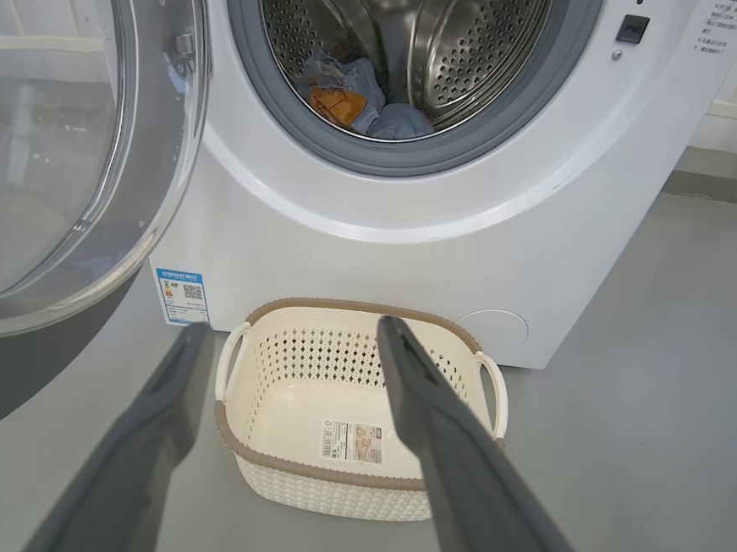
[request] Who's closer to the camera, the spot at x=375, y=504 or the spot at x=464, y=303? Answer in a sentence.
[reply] The spot at x=375, y=504 is closer to the camera.
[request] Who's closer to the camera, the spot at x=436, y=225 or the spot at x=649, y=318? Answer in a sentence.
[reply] The spot at x=436, y=225 is closer to the camera.
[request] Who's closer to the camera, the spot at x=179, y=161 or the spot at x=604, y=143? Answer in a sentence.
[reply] The spot at x=179, y=161 is closer to the camera.
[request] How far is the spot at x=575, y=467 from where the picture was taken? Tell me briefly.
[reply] Somewhere near 58.0 centimetres.
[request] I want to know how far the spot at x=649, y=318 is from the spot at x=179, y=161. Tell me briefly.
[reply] Just about 87.2 centimetres.
